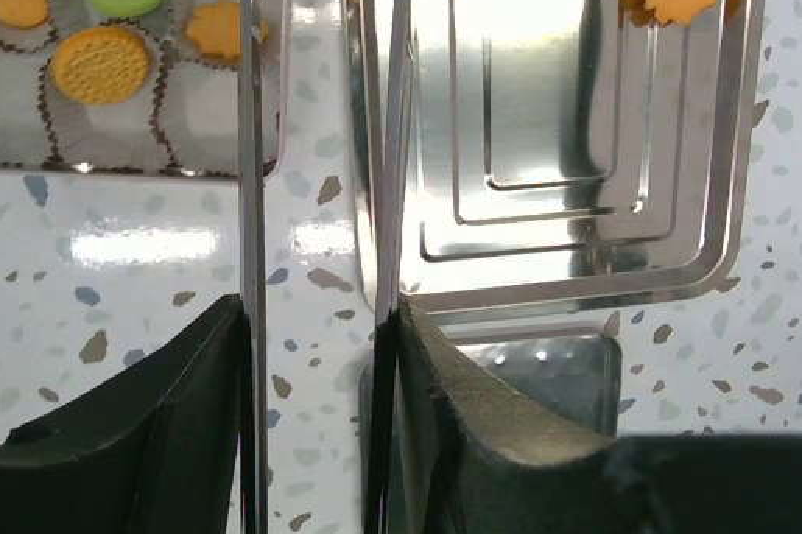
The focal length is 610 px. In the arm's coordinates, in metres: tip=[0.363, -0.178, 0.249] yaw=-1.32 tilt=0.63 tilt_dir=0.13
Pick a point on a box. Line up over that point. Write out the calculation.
Box: pixel (80, 162)
Where the gripper would land: (302, 165)
Error right in the picture ≈ -0.124 m
Error up in the picture ≈ 0.008 m
Picture right, in the arm's axes = (cos(yaw), sin(yaw)) = (cos(-1.32), sin(-1.32)) = (0.248, -0.969)
Picture up, in the arm's axes = (-sin(yaw), cos(yaw)) = (0.969, 0.248)
Move = error right × picture right + error up × picture up = -0.124 × (0.248, -0.969) + 0.008 × (0.969, 0.248) = (-0.023, 0.122) m
New position = tip + move = (0.363, -0.178) + (-0.023, 0.122) = (0.340, -0.056) m
Length of the move = √((-0.023)² + 0.122²) = 0.124 m
Already lined up (within 0.02 m)? 0.124 ≥ 0.02, so no
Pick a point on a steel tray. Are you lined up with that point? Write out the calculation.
Steel tray: pixel (545, 63)
Where the gripper would land: (302, 165)
Error right in the picture ≈ 0.151 m
Error up in the picture ≈ 0.063 m
Picture right, in the arm's axes = (cos(yaw), sin(yaw)) = (cos(-1.32), sin(-1.32)) = (0.248, -0.969)
Picture up, in the arm's axes = (-sin(yaw), cos(yaw)) = (0.969, 0.248)
Move = error right × picture right + error up × picture up = 0.151 × (0.248, -0.969) + 0.063 × (0.969, 0.248) = (0.098, -0.131) m
New position = tip + move = (0.363, -0.178) + (0.098, -0.131) = (0.461, -0.309) m
Length of the move = √(0.098² + (-0.131)²) = 0.164 m
Lined up (within 0.02 m)? 0.164 ≥ 0.02, so no
